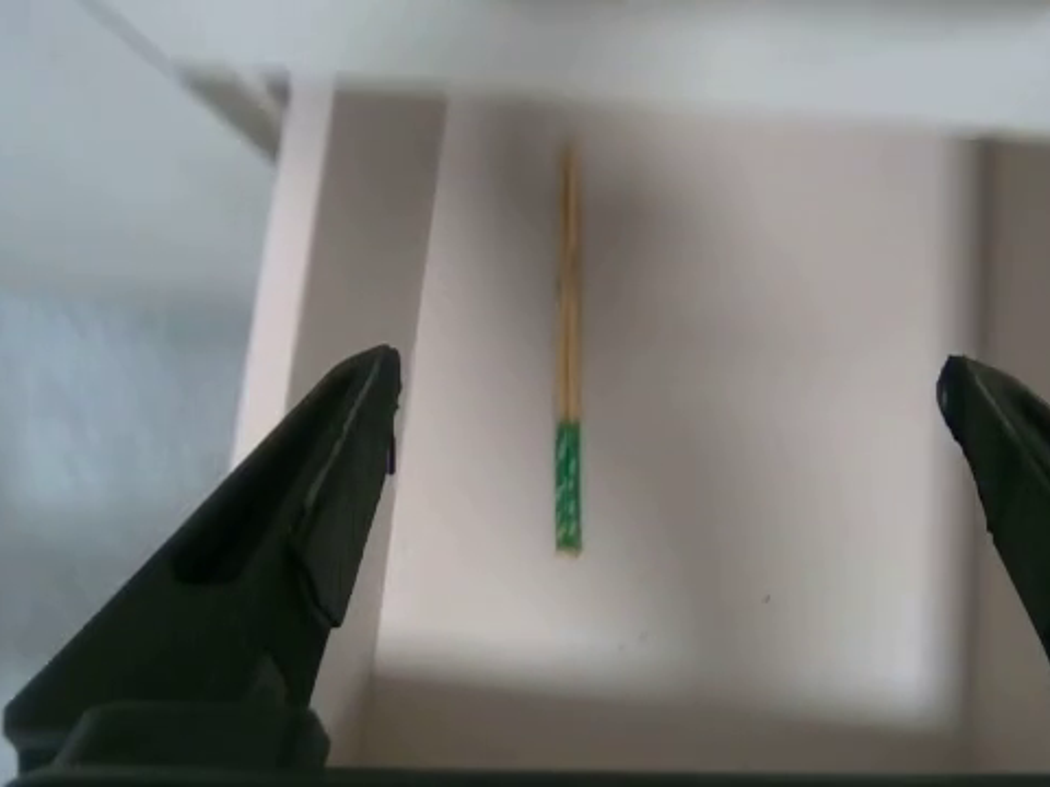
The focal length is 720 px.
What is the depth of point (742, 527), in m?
0.42
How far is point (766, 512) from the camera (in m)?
0.42
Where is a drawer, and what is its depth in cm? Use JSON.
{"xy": [803, 438], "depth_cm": 42.0}
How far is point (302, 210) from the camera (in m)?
0.29
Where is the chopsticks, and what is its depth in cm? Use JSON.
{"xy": [567, 348], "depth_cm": 43.0}
